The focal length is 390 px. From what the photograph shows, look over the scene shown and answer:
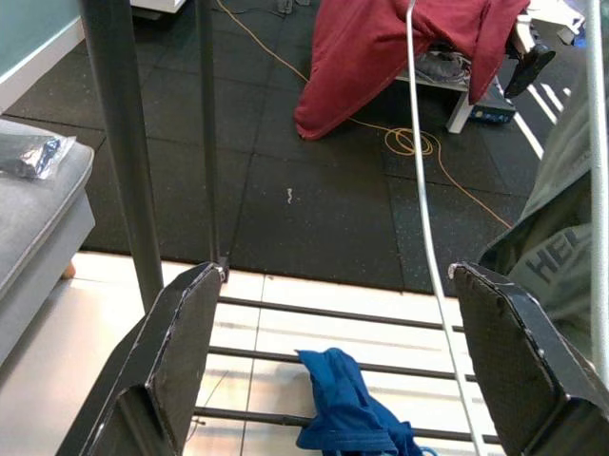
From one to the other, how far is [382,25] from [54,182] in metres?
0.961

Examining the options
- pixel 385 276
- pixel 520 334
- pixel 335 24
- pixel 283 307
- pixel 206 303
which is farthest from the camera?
pixel 335 24

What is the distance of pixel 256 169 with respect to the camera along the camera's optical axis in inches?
48.80

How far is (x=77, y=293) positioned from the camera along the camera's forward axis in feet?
2.866

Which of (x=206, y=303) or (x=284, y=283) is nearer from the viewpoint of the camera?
(x=206, y=303)

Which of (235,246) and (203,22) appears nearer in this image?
(203,22)

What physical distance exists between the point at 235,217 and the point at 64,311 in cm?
46.4

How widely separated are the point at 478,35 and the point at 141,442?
4.431ft

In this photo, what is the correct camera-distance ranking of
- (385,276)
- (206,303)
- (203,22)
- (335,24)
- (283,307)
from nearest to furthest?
(206,303) < (203,22) < (283,307) < (385,276) < (335,24)

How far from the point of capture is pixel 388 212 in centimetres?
121.3

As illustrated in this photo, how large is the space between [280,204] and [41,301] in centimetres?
64.1

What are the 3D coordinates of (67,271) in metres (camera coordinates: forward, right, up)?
(0.880, -0.549, -0.097)

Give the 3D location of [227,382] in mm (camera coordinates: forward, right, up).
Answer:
(805, -166, -320)

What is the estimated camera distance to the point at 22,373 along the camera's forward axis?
747 mm

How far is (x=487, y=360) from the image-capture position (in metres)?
0.089

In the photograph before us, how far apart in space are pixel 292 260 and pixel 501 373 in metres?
0.948

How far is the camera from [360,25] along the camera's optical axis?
3.844ft

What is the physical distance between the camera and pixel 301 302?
955 mm

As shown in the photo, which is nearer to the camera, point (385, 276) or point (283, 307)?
point (283, 307)

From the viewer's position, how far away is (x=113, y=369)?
70mm

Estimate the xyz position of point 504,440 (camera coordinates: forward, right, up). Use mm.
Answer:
(82, 42, -45)

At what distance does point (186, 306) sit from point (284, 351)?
825 millimetres

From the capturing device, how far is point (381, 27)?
113.2cm
